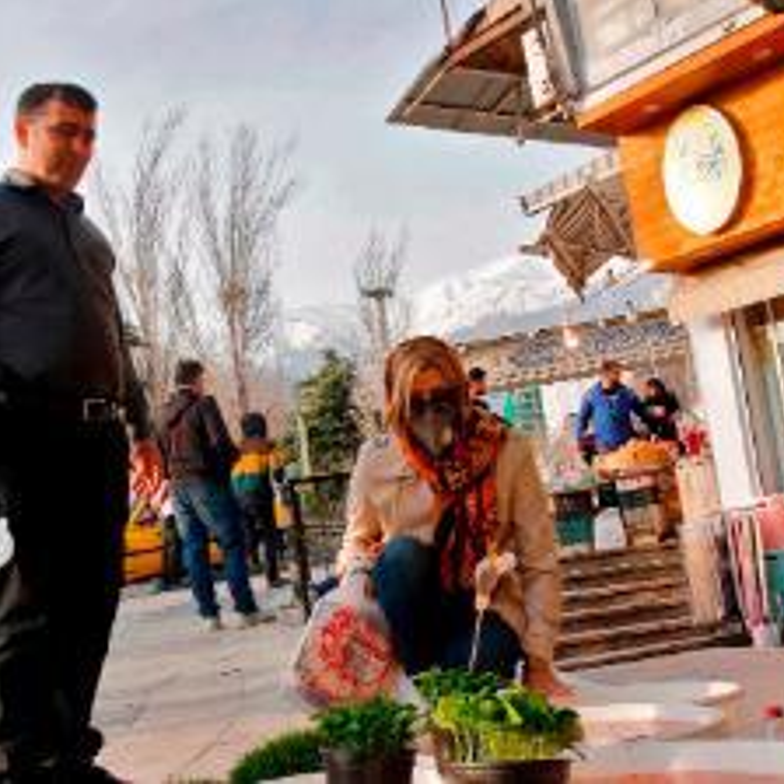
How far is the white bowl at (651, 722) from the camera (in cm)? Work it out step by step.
Opposite edges: (580, 726), (724, 714)
Actual span ≈ 34.4 cm
Span in the image = sqrt((724 - 580)^2 + (726 - 714)^2) = 144 px
Focal length ≈ 1350 px
Depth = focal length * actual span / span in the image = 1350 * 34.4 / 144 = 322.5 cm
